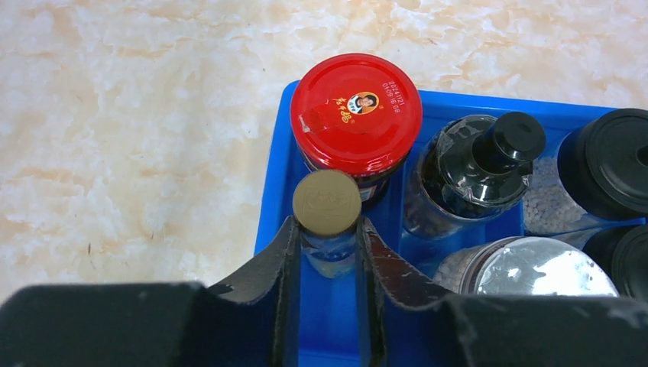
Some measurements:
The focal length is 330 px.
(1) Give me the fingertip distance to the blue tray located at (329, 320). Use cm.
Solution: 14.9 centimeters
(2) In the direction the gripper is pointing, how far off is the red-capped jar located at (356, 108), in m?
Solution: 0.045 meters
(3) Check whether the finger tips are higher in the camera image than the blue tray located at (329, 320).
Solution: yes
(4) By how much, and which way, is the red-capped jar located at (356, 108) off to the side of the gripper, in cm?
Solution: right 1.3 centimeters
